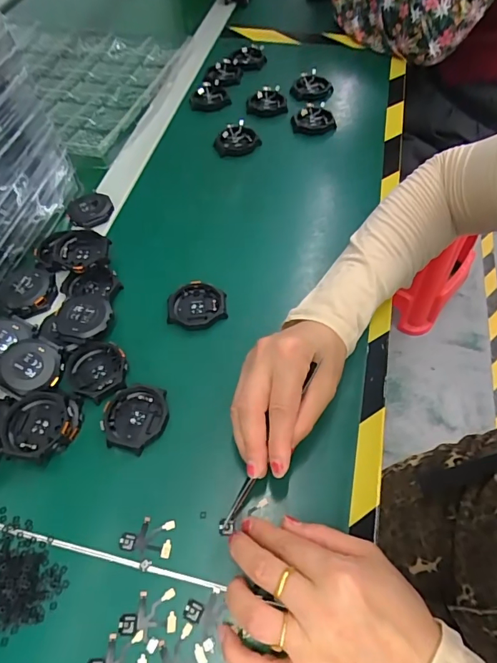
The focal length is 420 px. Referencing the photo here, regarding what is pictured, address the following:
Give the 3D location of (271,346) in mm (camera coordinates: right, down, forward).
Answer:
(16, 10, 282)

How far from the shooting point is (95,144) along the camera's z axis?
560 mm

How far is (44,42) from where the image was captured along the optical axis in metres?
0.75

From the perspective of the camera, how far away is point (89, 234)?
1.409 ft

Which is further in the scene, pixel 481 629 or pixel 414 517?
pixel 414 517

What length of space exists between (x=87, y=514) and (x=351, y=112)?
653 mm

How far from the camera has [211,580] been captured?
27.4 cm

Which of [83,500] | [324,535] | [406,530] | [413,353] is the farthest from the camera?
[413,353]

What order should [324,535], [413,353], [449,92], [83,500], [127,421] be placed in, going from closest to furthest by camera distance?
1. [324,535]
2. [83,500]
3. [127,421]
4. [449,92]
5. [413,353]

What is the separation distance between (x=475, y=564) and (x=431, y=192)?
332 mm

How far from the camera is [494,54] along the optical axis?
0.72 meters

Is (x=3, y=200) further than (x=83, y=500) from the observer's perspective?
Yes

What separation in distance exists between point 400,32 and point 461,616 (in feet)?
2.44

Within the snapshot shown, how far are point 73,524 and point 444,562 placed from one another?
0.36 meters

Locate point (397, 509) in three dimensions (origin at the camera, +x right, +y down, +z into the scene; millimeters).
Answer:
(166, 199, 472)

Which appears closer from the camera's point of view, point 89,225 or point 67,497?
point 67,497

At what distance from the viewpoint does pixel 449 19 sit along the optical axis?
0.59 meters

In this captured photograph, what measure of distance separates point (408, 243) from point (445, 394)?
3.110 feet

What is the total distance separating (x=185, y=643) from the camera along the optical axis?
0.840 ft

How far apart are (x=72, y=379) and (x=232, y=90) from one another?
50.5 cm

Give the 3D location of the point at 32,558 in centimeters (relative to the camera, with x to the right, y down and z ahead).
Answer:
(-14.6, 15.3, 28.5)

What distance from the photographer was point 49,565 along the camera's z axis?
28.3 cm

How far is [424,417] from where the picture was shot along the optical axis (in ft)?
3.73
